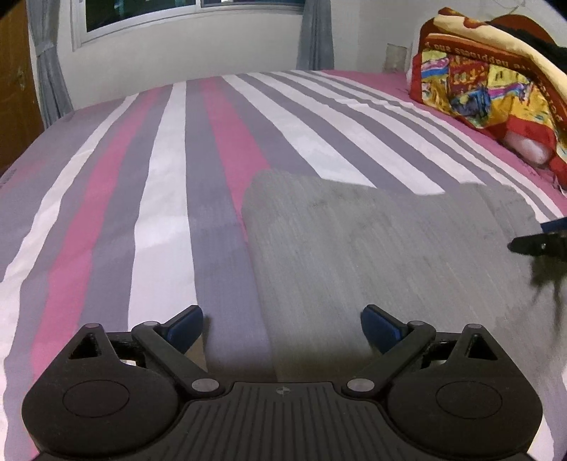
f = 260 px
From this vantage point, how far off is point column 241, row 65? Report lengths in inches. 58.9
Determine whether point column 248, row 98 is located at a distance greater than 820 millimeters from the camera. nope
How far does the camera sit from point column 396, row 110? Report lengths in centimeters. 55.1
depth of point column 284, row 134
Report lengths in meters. 0.395
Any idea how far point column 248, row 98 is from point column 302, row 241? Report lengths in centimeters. 54.4
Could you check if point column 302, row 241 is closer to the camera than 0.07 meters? nope
